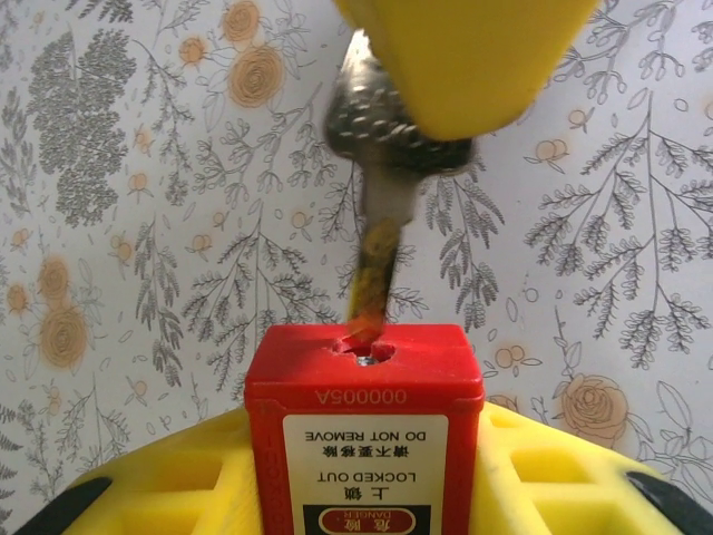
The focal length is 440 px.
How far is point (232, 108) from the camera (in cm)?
26.9
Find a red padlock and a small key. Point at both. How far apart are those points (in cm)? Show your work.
Red padlock: at (364, 431), depth ≈ 6.9 cm
Small key: at (370, 128), depth ≈ 6.5 cm
Difference across the image ≈ 4.7 cm
Depth difference = 6.9 - 6.5 = 0.4 cm
Straight-line distance = sqrt(difference across the image^2 + depth difference^2) = sqrt(4.7^2 + 0.4^2) = 4.7 cm
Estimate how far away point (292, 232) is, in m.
0.247
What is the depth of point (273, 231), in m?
0.251
